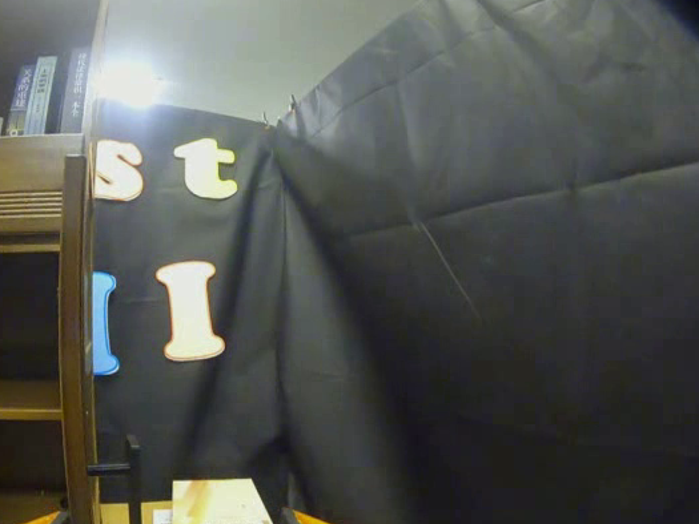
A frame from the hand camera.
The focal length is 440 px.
Query: What's the depth to point (159, 217)?
A) 1.8 meters
B) 1.2 meters
C) 2.6 meters
D) 0.8 meters
Result: B) 1.2 meters
Query: Estimate how far from the lens point (290, 367) is.
A) 0.6 meters
B) 1.2 meters
Result: B) 1.2 meters
Query: Give the depth of point (61, 138) relative to the camera.
A) 0.2 meters
B) 0.3 meters
C) 0.4 meters
D) 0.1 meters
Result: C) 0.4 meters
Query: Nearer to camera: point (284, 146), or point (471, 503)?
A) point (471, 503)
B) point (284, 146)
Result: A) point (471, 503)
Query: At what distance from the camera does point (333, 51) appear?
A) 1.0 meters
B) 1.6 meters
Result: B) 1.6 meters
Query: If you stretched a string from point (284, 146) straight to point (293, 189), how long would it be?
A) 0.1 meters
B) 0.2 meters
Result: B) 0.2 meters
Query: how far is point (290, 367) from point (159, 217) in real life
A) 0.3 meters
B) 1.1 meters
C) 0.4 meters
D) 0.7 meters
Result: D) 0.7 meters
